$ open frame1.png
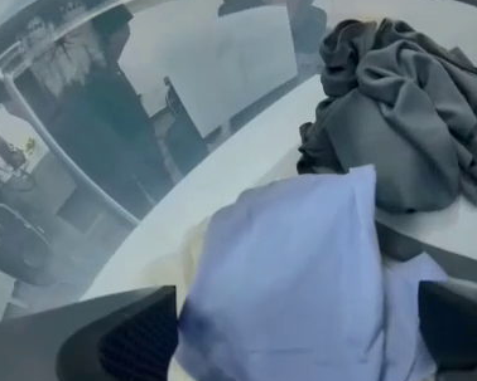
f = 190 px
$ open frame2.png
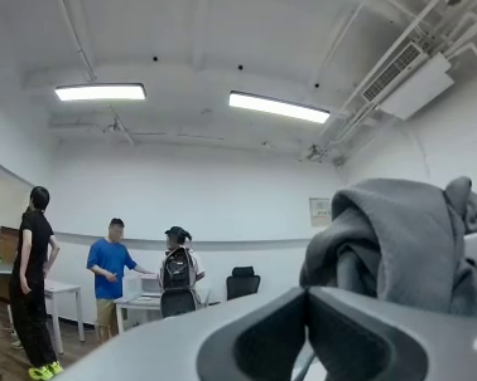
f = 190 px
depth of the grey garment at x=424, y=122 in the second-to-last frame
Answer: 12.7 centimeters
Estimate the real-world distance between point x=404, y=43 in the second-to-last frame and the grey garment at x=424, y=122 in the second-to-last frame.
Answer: 12.3 centimeters
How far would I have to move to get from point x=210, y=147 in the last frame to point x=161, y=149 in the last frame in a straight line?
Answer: 83.2 centimeters
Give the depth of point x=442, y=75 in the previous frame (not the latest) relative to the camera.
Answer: 12.1 centimeters
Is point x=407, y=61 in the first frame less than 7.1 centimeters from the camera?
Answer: No
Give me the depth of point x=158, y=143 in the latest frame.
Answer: 341.0 centimeters
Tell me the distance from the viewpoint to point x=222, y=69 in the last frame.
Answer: 224.5 centimeters
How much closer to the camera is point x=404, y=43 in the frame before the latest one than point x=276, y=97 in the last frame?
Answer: 241.3 centimeters
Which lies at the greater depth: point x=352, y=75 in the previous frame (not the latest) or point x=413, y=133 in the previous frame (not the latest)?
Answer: Point x=352, y=75 in the previous frame (not the latest)
